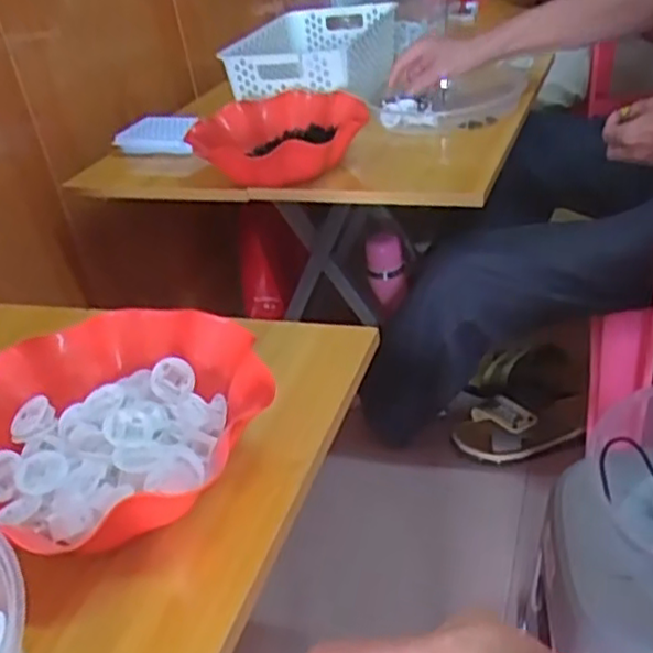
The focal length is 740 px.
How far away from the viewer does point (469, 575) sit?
1.024m

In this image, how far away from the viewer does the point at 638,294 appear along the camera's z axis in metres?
0.887

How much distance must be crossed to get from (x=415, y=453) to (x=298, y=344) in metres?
0.560

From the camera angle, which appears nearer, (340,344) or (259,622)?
(340,344)

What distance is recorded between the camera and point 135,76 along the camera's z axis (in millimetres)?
1298

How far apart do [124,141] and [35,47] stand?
7.17 inches

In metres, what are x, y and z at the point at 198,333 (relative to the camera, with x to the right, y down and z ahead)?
(-0.096, 0.005, 0.558)

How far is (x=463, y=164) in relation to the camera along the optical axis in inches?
41.73

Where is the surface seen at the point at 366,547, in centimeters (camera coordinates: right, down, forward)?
(5.6, 31.2, 104.6)

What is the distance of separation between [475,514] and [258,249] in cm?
67.9

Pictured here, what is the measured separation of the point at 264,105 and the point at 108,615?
750 millimetres

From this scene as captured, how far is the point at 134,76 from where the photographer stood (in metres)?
1.297

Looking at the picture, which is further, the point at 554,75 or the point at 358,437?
the point at 554,75

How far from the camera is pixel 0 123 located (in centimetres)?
105.8

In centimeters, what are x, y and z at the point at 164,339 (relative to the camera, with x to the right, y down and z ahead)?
(-12.3, 1.0, 56.8)

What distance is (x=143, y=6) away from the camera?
1.275 metres

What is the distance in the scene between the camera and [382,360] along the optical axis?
4.106ft

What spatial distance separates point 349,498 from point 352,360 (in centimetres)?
46.2

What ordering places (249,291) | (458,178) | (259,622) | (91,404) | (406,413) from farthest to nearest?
1. (249,291)
2. (406,413)
3. (458,178)
4. (259,622)
5. (91,404)

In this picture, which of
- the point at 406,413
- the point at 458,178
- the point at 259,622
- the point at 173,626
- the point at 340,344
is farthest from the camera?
the point at 406,413

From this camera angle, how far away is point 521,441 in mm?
1139

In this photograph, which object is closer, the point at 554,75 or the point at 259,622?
the point at 259,622

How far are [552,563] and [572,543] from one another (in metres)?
0.026
